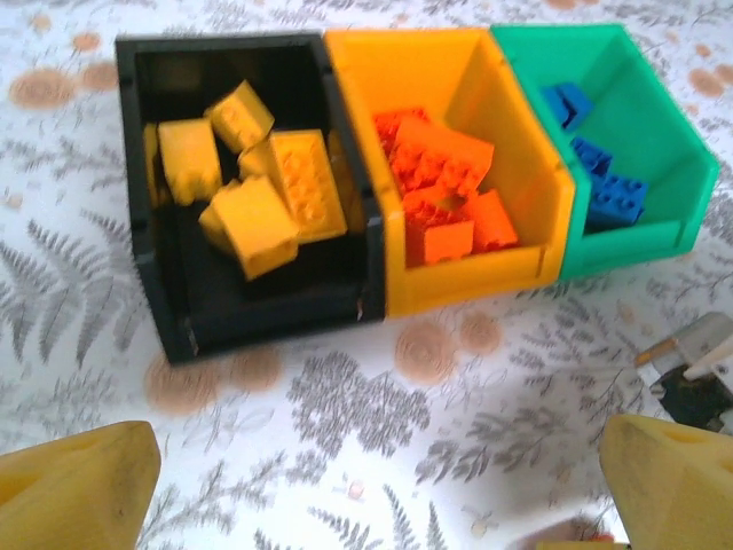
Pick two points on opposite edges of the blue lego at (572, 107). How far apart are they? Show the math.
Physical span: about 3.6 cm
Edges: (558, 85), (581, 122)
Span in pixels = sqrt((581 - 558)^2 + (122 - 85)^2) = 44 px
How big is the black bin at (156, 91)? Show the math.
Physical span: about 17.9 cm
Edges: (214, 38), (280, 337)
Span in pixels = sqrt((280 - 214)^2 + (337 - 38)^2) = 306 px
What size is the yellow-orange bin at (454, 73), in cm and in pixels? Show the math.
Physical span: about 18.0 cm
Edges: (430, 30), (490, 292)
Span in pixels = sqrt((490 - 430)^2 + (292 - 30)^2) = 269 px
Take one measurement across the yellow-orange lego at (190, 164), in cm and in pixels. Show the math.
Physical span: about 5.0 cm
Edges: (183, 121), (197, 199)
Span in pixels = sqrt((197 - 183)^2 + (199 - 121)^2) = 79 px
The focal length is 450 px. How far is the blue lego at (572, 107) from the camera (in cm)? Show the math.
Distance from the camera = focal length * physical span / span in pixels = 450 * 3.6 / 44 = 36.8 cm
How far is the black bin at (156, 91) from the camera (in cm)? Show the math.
Distance from the camera = focal length * physical span / span in pixels = 450 * 17.9 / 306 = 26.3 cm
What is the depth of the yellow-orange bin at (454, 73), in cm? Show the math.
Distance from the camera = focal length * physical span / span in pixels = 450 * 18.0 / 269 = 30.1 cm
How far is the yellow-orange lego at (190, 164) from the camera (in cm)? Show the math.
Distance from the camera = focal length * physical span / span in pixels = 450 * 5.0 / 79 = 28.5 cm
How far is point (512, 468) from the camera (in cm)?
26.9
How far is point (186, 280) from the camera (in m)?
0.28
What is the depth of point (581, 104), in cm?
36.5
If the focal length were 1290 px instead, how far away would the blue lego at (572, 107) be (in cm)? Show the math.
Distance from the camera = focal length * physical span / span in pixels = 1290 * 3.6 / 44 = 105.5 cm
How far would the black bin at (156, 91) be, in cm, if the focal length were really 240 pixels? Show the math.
Distance from the camera = focal length * physical span / span in pixels = 240 * 17.9 / 306 = 14.0 cm
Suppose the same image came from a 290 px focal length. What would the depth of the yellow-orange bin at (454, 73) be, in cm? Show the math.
Distance from the camera = focal length * physical span / span in pixels = 290 * 18.0 / 269 = 19.4 cm
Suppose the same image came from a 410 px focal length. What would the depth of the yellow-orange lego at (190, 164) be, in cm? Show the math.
Distance from the camera = focal length * physical span / span in pixels = 410 * 5.0 / 79 = 25.9 cm
